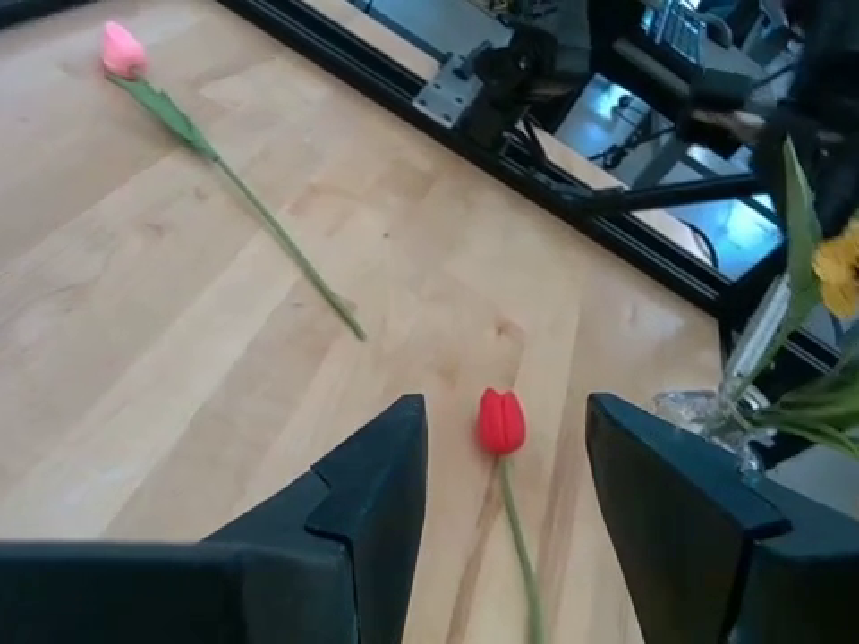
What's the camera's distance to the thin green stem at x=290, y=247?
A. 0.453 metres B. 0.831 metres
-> A
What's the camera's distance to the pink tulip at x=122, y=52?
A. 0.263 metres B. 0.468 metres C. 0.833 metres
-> B
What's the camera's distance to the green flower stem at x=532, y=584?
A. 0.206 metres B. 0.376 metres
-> B
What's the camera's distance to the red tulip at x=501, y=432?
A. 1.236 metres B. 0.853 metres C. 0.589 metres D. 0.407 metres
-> D
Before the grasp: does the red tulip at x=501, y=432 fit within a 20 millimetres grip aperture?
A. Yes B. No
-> B
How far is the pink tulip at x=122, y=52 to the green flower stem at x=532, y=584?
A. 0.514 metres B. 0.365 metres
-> A
